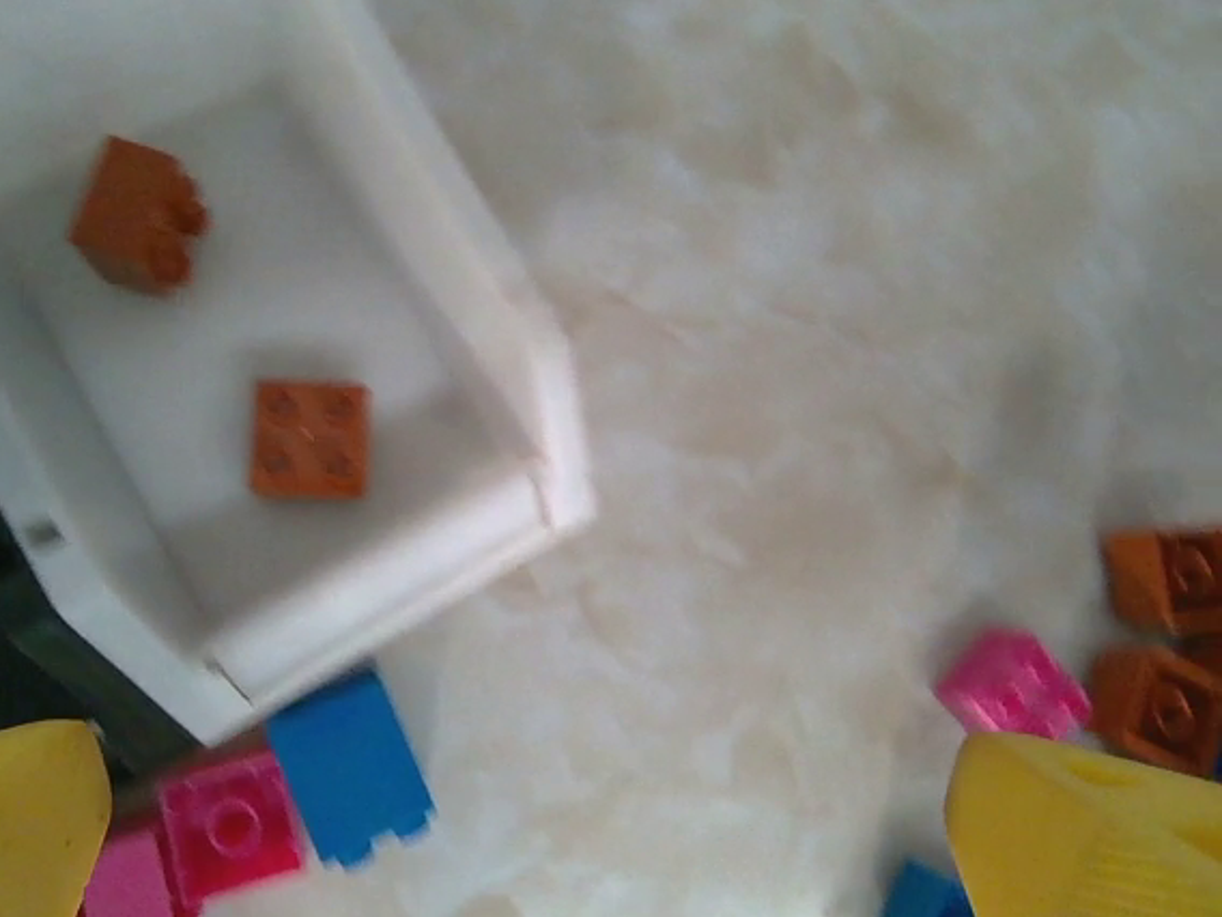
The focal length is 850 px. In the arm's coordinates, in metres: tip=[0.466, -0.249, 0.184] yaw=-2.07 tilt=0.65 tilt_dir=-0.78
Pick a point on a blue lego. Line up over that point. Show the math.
Blue lego: at (340, 745)
Where the gripper would land: (411, 669)
Offset right in the picture ≈ -0.020 m
Offset up in the picture ≈ -0.017 m
Picture right, in the arm's axes = (cos(yaw), sin(yaw)) = (cos(-2.07), sin(-2.07)) = (-0.479, -0.878)
Picture up, in the arm's axes = (-sin(yaw), cos(yaw)) = (0.878, -0.479)
Move = offset right · picture right + offset up · picture up = -0.020 · (-0.479, -0.878) + (-0.017) · (0.878, -0.479) = (-0.005, 0.026) m
Goal = tip + move = (0.466, -0.249) + (-0.005, 0.026) = (0.461, -0.223) m
Distance to move = √((-0.005)² + 0.026²) = 0.026 m
Lined up before the move (within 0.02 m)? 0.026 ≥ 0.02, so no
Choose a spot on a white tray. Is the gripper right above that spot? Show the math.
White tray: at (353, 257)
Where the gripper would land: (411, 669)
Offset right in the picture ≈ -0.022 m
Offset up in the picture ≈ 0.126 m
Picture right, in the arm's axes = (cos(yaw), sin(yaw)) = (cos(-2.07), sin(-2.07)) = (-0.479, -0.878)
Picture up, in the arm's axes = (-sin(yaw), cos(yaw)) = (0.878, -0.479)
Move = offset right · picture right + offset up · picture up = -0.022 · (-0.479, -0.878) + 0.126 · (0.878, -0.479) = (0.121, -0.041) m
Goal = tip + move = (0.466, -0.249) + (0.121, -0.041) = (0.587, -0.290) m
Distance to move = √(0.121² + (-0.041)²) = 0.128 m
Lined up (within 0.02 m)? 0.128 ≥ 0.02, so no
